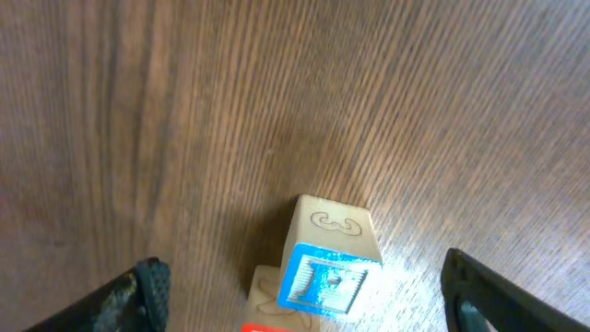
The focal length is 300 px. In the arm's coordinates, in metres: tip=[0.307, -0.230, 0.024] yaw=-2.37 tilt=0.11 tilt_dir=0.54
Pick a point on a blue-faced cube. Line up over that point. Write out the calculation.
Blue-faced cube: pixel (329, 268)
Where the gripper would land: (293, 267)
Gap right in the image ~ 0.012 m
Gap up in the image ~ 0.001 m
Image right, in the arm's axes = (cos(yaw), sin(yaw)) = (cos(-2.37), sin(-2.37)) = (-0.717, -0.697)
Image up, in the arm's axes = (-sin(yaw), cos(yaw)) = (0.697, -0.717)
Move = gap right * image right + gap up * image up = 0.012 * (-0.717, -0.697) + 0.001 * (0.697, -0.717) = (-0.008, -0.009) m
New position = tip + move = (0.307, -0.230) + (-0.008, -0.009) = (0.299, -0.239) m
Length of the move = sqrt((-0.008)**2 + (-0.009)**2) = 0.012 m
Lined up before moving (within 0.02 m)? 0.012 < 0.02, so yes
